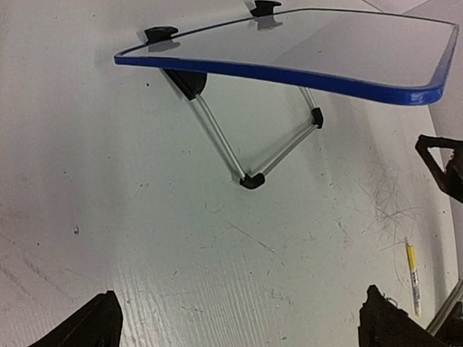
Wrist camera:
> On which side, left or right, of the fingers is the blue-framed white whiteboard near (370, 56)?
right
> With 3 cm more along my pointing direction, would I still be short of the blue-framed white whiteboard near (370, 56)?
yes
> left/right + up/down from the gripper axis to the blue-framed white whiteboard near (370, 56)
6.0 cm to the right and 7.5 cm up
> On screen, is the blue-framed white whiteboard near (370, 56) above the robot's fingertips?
yes
